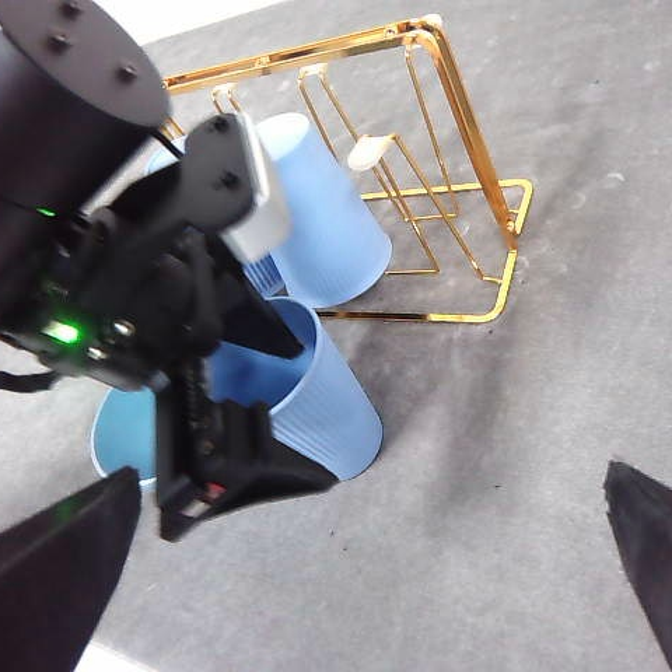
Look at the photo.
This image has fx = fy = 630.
In the approach direction, what's the distance between the fingertips and the cup at 321,406? Round it.
19 centimeters

Left/right offset of the cup at 321,406 with respect to the end effector? Round it.
left: 3 centimeters

